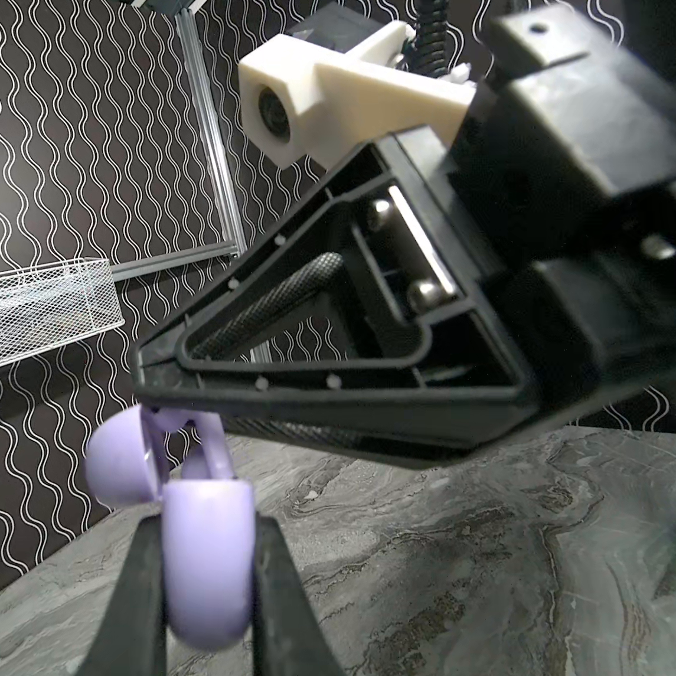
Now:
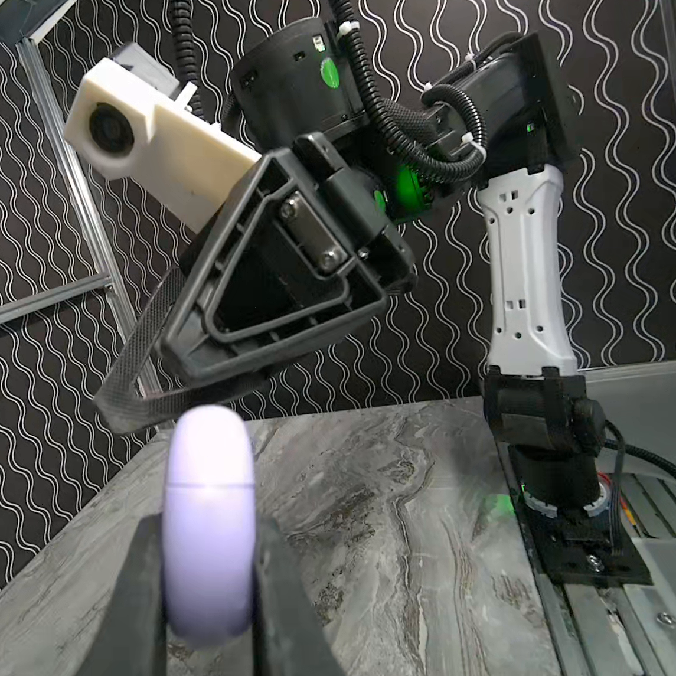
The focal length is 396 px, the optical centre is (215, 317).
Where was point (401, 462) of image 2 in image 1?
[554, 488]
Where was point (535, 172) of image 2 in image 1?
out of view
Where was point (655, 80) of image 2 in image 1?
out of view
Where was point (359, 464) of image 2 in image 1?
[496, 480]
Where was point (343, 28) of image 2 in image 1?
moved
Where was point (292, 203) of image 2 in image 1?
moved
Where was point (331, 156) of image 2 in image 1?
moved
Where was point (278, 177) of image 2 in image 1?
moved
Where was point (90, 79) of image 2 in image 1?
moved
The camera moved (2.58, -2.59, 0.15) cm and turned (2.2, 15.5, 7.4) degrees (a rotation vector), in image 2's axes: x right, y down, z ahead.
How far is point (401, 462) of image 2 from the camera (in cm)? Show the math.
In image 1: (554, 488)
Lens distortion: small, but non-square pixels can throw off triangulation
Estimated depth ≈ 58.8 cm
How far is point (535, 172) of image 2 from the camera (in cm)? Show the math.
In image 1: out of view, so can't triangulate
Estimated depth ≈ 38.4 cm
